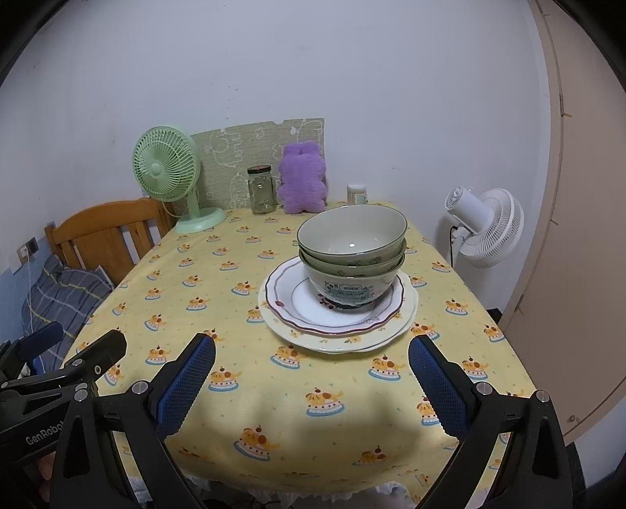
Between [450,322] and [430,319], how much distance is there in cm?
3.2

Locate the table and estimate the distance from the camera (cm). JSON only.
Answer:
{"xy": [219, 313], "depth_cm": 34.5}

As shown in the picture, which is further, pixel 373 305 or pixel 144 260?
pixel 144 260

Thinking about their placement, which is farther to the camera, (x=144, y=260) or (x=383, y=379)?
(x=144, y=260)

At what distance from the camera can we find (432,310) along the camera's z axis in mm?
325

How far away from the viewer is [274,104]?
61.1cm

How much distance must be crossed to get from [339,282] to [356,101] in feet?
2.147

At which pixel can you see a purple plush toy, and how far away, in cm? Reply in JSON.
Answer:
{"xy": [302, 178], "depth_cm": 64.4}

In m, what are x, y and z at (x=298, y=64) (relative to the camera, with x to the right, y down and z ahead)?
(-0.039, -0.623, 0.540)

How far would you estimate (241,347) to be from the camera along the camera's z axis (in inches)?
11.43

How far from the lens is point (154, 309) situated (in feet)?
1.163

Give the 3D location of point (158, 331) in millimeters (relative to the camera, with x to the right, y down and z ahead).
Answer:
(-238, 98, 311)

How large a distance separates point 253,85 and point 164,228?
588 mm

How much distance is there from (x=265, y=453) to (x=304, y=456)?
0.120ft

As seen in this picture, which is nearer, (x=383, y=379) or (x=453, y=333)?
(x=383, y=379)

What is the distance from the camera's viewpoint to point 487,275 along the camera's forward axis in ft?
3.261

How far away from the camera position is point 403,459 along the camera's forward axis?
0.514 ft

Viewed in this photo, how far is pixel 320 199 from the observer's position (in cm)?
66.9

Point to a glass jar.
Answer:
(261,190)

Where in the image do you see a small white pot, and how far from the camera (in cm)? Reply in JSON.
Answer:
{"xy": [357, 193], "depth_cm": 67.7}

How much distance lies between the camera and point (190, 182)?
0.545m

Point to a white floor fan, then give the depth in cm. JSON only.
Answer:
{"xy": [485, 223], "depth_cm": 60.9}

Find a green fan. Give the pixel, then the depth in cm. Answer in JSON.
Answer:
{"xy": [166, 172], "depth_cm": 49.6}
